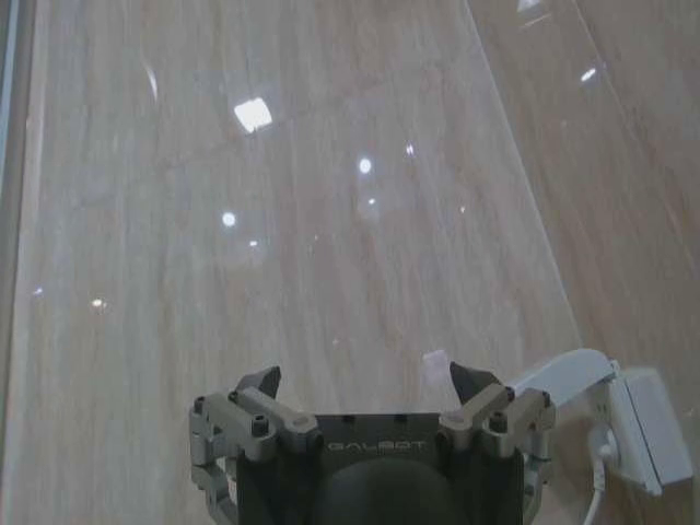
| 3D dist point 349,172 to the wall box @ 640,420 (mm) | 483 |
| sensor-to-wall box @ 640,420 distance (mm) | 328 |
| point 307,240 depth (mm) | 612 |
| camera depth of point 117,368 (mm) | 599 |
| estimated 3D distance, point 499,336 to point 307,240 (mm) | 328 |
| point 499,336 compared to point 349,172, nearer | point 499,336 |
